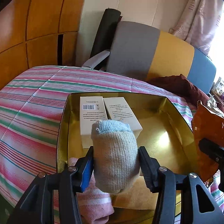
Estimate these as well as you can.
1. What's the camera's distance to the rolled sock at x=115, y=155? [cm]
roughly 9.1 cm
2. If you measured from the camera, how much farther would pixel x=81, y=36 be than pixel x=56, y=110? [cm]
roughly 72.8 cm
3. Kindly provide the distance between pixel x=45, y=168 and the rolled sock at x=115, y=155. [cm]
roughly 14.9 cm
